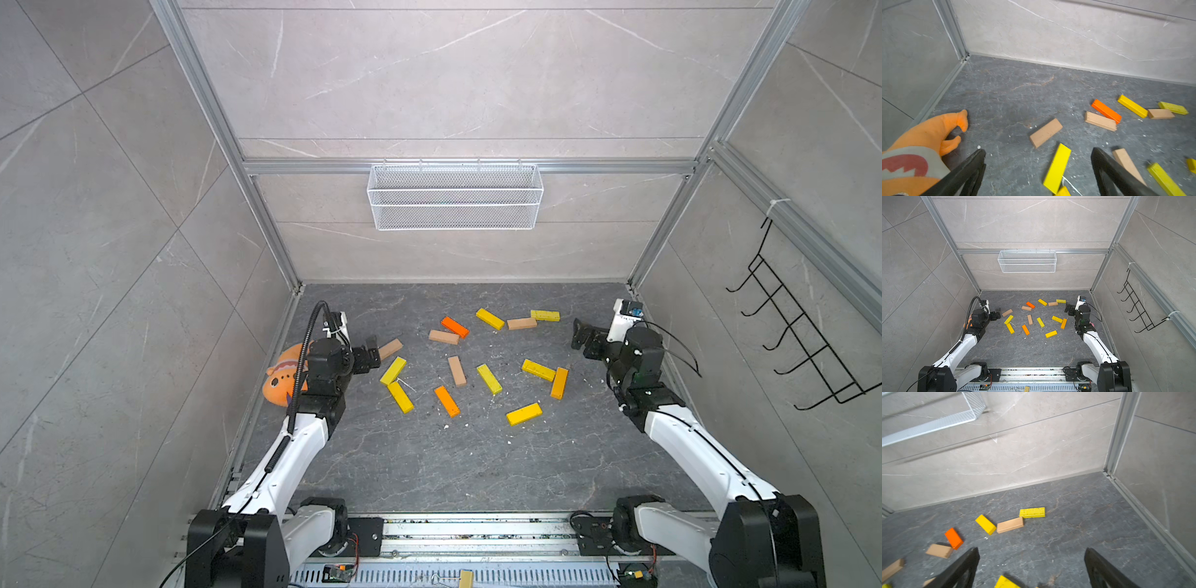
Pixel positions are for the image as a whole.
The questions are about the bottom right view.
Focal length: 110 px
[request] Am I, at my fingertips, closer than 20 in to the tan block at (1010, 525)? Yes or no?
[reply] Yes
